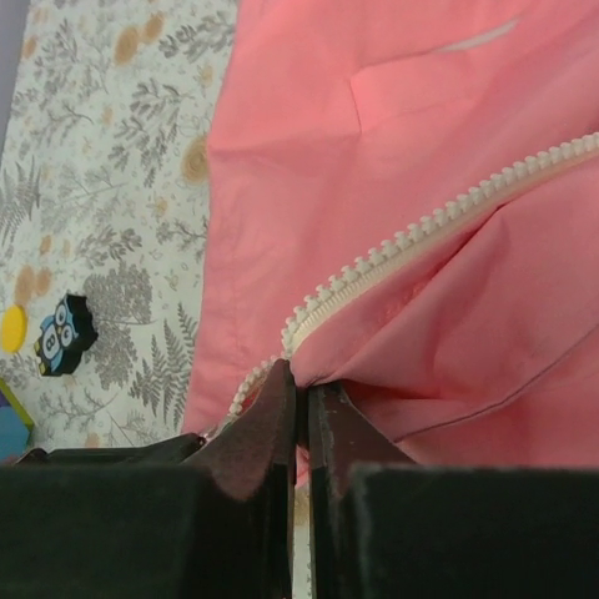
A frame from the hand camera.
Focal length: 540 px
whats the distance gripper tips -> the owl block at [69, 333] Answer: 36.7 cm.
